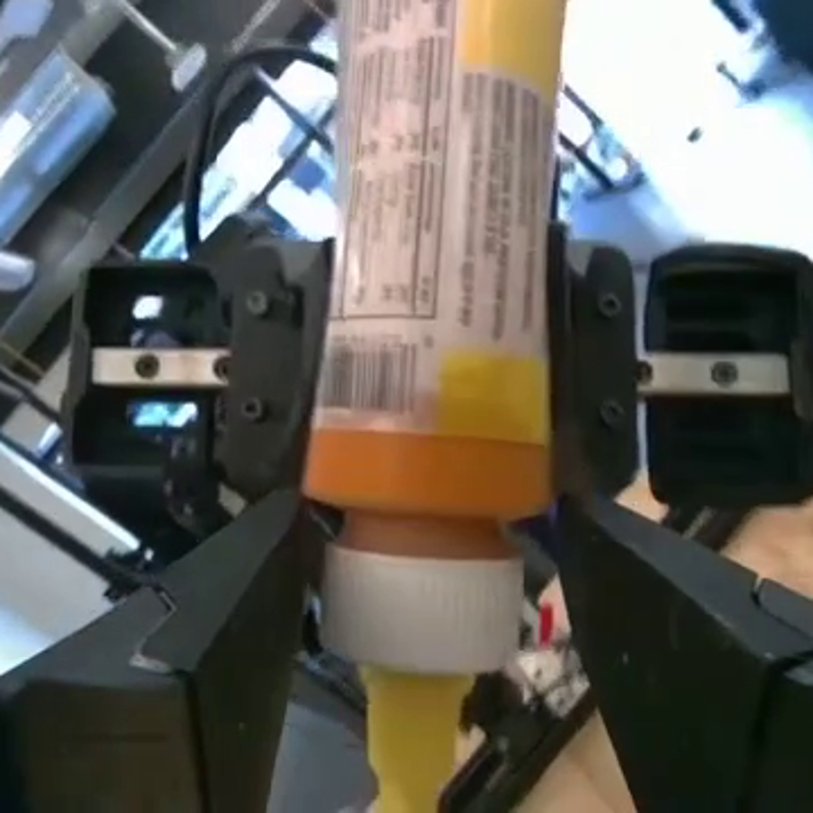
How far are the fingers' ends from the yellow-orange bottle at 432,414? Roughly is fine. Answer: around 2 cm
